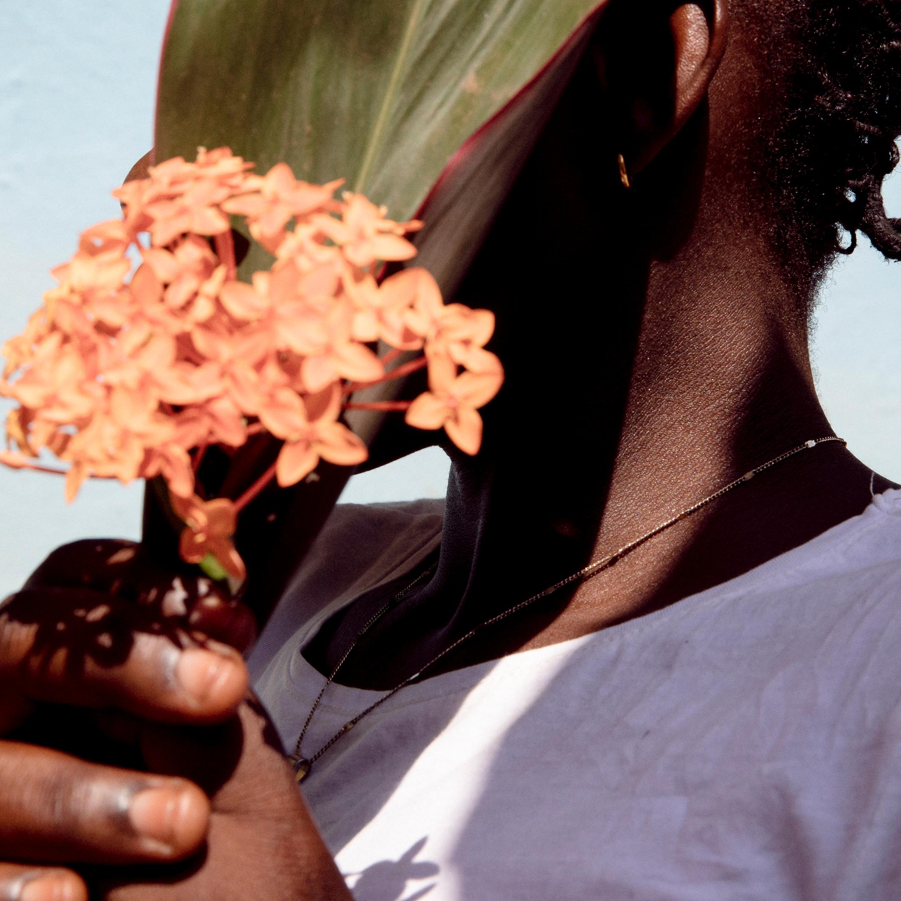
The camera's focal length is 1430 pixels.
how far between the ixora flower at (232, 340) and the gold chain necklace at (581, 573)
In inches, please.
8.5 in.
